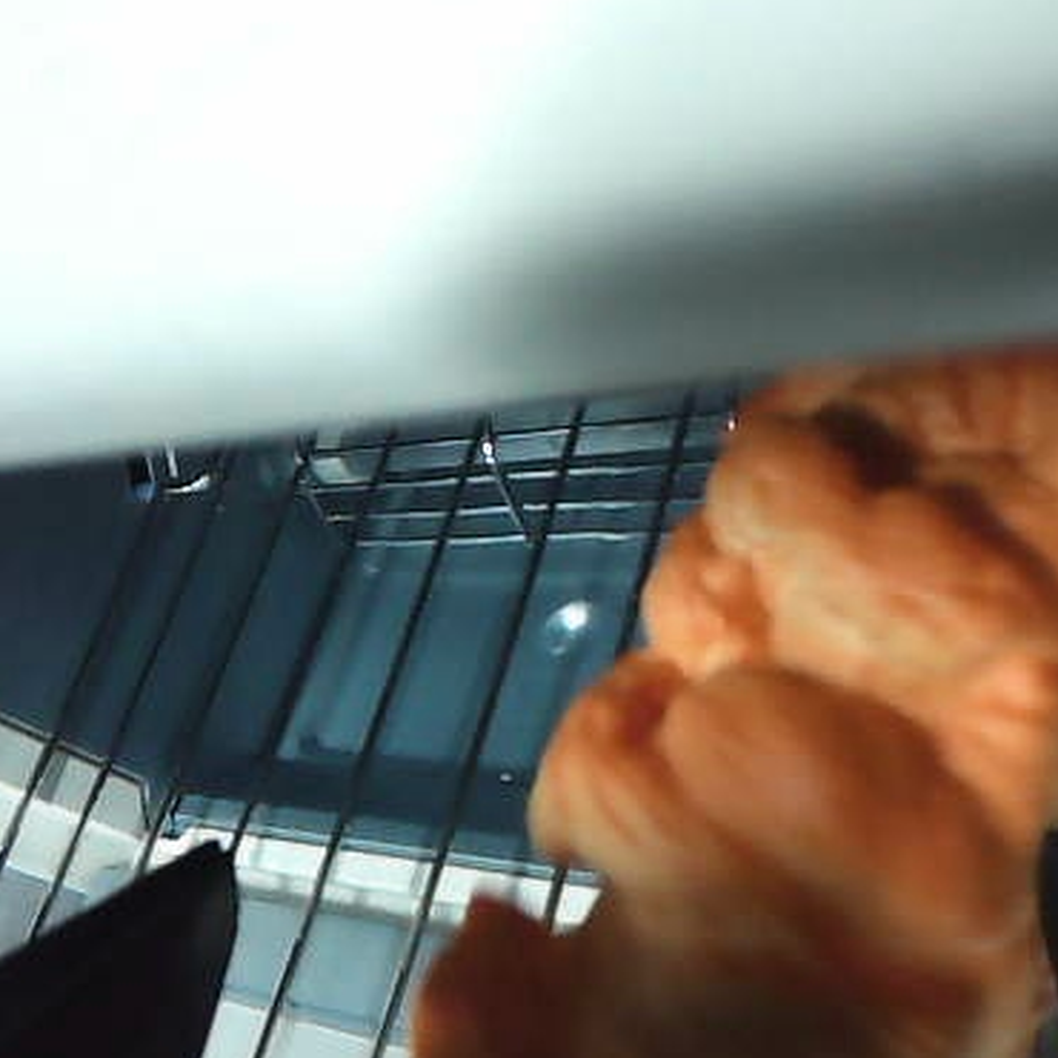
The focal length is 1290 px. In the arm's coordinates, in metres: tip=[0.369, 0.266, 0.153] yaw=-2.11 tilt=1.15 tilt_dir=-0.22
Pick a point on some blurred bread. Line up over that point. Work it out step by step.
Blurred bread: at (847, 802)
Where the gripper would land: (648, 877)
Error right in the picture ~ 0.019 m
Error up in the picture ~ 0.004 m
Picture right, in the arm's axes = (cos(yaw), sin(yaw)) = (cos(-2.11), sin(-2.11)) = (-0.513, -0.858)
Picture up, in the arm's axes = (-sin(yaw), cos(yaw)) = (0.858, -0.513)
Move = error right * picture right + error up * picture up = 0.019 * (-0.513, -0.858) + 0.004 * (0.858, -0.513) = (-0.006, -0.018) m
New position = tip + move = (0.369, 0.266) + (-0.006, -0.018) = (0.363, 0.248) m
Length of the move = sqrt((-0.006)**2 + (-0.018)**2) = 0.019 m
Lined up before moving (within 0.02 m)? 0.019 < 0.02, so yes
